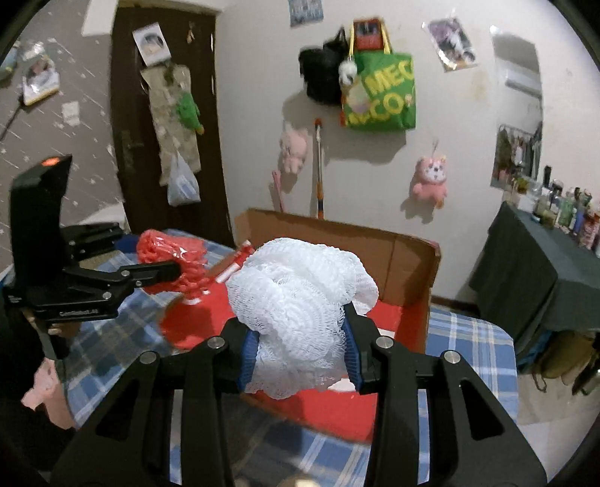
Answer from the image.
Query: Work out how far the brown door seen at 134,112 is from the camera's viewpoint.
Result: 907 millimeters
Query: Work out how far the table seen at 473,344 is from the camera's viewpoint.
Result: 275 millimeters
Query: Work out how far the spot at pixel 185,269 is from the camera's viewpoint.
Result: 179 millimeters
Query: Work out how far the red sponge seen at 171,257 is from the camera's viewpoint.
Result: 175 millimeters
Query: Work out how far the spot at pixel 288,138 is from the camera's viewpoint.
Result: 1240 millimeters
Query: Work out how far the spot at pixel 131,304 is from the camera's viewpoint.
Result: 388 millimeters
